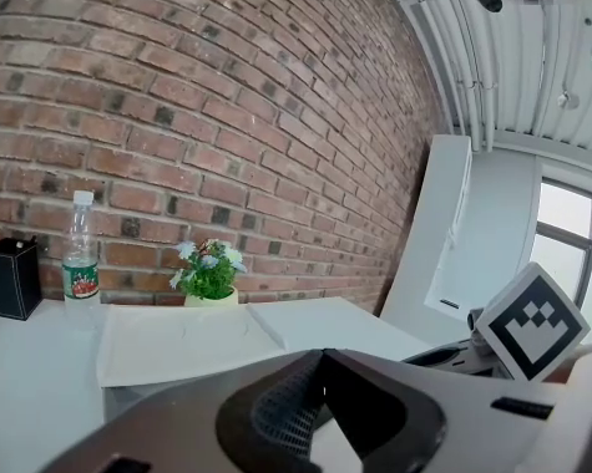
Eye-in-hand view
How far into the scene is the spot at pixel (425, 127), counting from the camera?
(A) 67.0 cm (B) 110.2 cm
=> B
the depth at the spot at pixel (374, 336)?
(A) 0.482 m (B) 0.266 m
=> A
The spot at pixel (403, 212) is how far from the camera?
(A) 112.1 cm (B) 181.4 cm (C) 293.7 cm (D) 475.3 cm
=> A
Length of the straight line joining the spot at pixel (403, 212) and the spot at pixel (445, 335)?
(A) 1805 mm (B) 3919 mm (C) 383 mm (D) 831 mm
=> D
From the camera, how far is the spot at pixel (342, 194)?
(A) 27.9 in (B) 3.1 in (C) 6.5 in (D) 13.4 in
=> A
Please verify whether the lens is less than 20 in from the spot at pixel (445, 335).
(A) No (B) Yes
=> A
